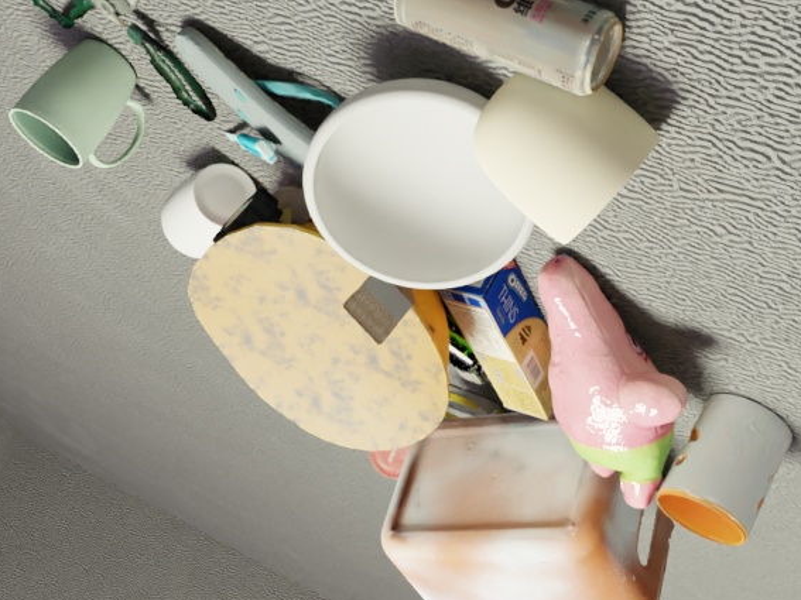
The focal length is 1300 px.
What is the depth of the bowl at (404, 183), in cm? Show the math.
Edges: (312, 218), (529, 219)
Actual size ~ 16.4 cm
Size in the image = sqrt((529 - 312)**2 + (219 - 218)**2) = 217 px
Depth = focal length * actual size / size in the image = 1300 * 16.4 / 217 = 98.2 cm
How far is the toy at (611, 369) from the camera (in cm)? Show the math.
Edges: (558, 254), (643, 508)
Actual size ~ 22.9 cm
Size in the image = sqrt((643 - 558)**2 + (508 - 254)**2) = 268 px
Depth = focal length * actual size / size in the image = 1300 * 22.9 / 268 = 111.1 cm
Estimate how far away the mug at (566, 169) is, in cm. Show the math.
Edges: (496, 91), (617, 195)
Actual size ~ 10.6 cm
Size in the image = sqrt((617 - 496)**2 + (195 - 91)**2) = 160 px
Depth = focal length * actual size / size in the image = 1300 * 10.6 / 160 = 86.1 cm
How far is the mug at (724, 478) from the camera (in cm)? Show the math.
Edges: (759, 402), (693, 533)
Actual size ~ 12.6 cm
Size in the image = sqrt((759 - 693)**2 + (533 - 402)**2) = 147 px
Depth = focal length * actual size / size in the image = 1300 * 12.6 / 147 = 111.4 cm
